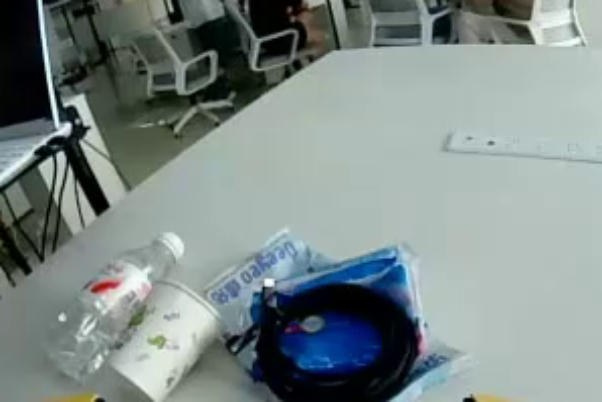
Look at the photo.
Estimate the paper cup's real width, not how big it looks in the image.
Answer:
5.0 cm
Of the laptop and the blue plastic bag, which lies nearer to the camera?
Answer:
the blue plastic bag
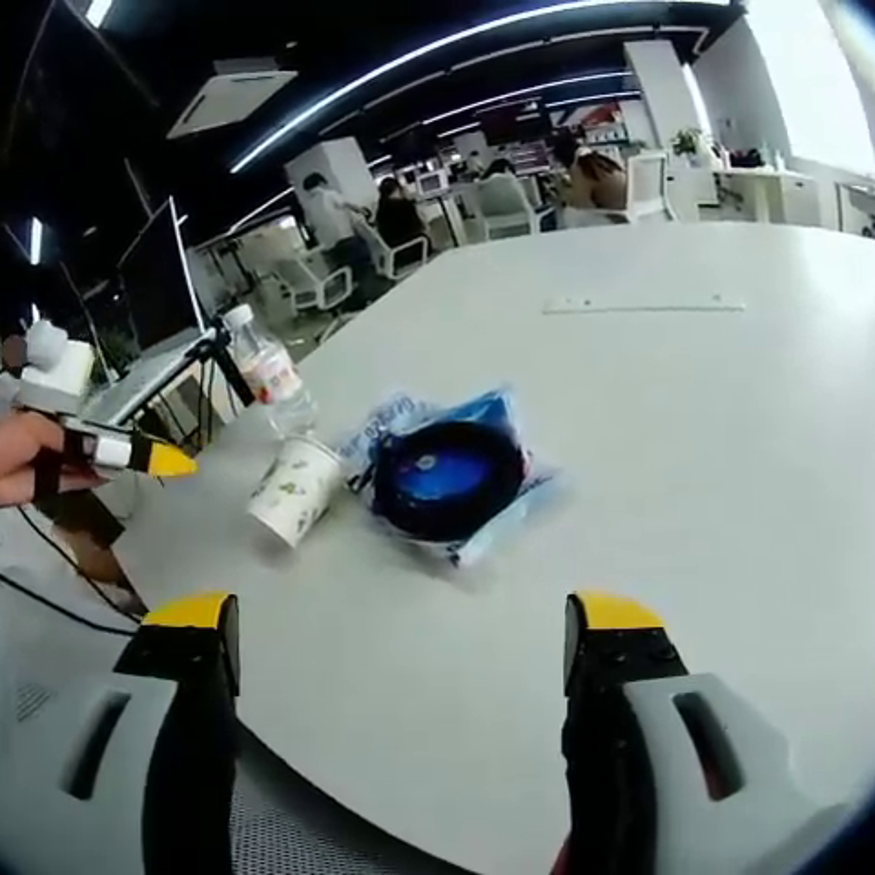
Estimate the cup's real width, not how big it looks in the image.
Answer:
5.5 cm
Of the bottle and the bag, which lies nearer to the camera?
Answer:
the bag
